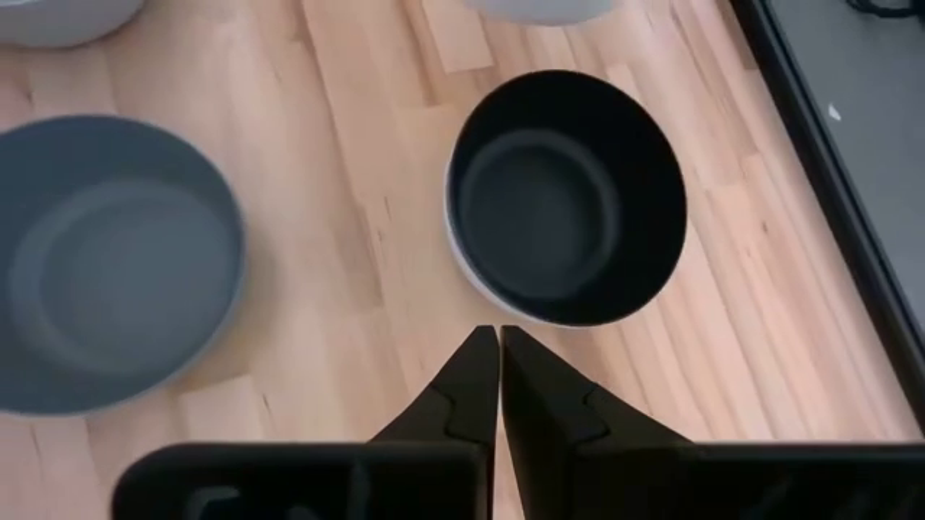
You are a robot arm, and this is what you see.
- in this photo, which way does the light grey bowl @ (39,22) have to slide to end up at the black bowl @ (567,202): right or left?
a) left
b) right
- b)
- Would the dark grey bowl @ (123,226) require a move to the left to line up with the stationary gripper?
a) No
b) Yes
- a)
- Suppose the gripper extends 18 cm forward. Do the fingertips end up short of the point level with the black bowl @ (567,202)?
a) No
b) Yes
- b)
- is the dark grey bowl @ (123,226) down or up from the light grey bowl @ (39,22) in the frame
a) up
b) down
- b)
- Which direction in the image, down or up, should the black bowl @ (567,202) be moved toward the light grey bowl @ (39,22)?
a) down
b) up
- b)
